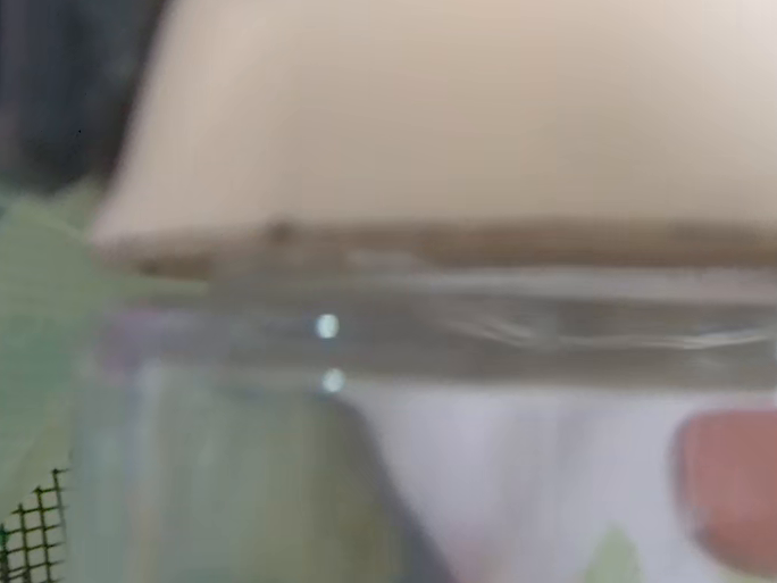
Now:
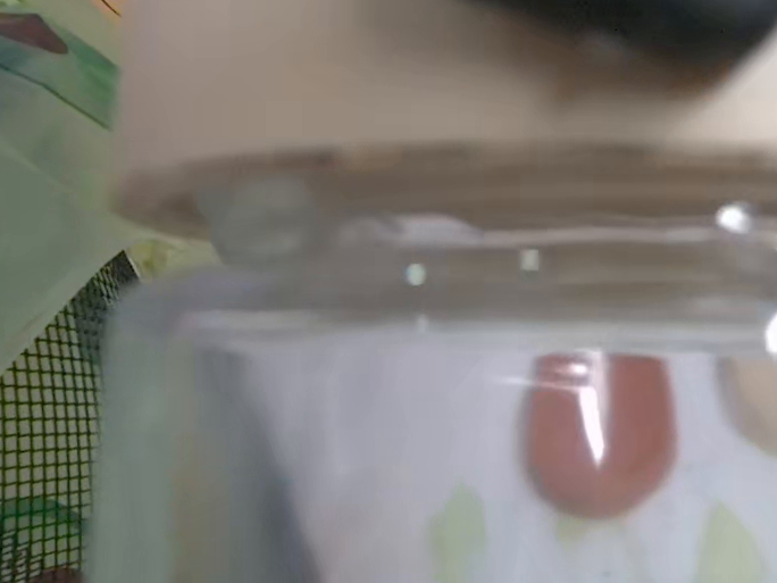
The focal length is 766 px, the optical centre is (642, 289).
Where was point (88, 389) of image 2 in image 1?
hidden
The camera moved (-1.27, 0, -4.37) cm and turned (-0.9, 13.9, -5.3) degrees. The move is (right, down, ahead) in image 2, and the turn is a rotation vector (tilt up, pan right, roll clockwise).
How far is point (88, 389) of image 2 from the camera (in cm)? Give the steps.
Same point in image 1: hidden, so can't triangulate
Depth by eye ≈ 21.2 cm
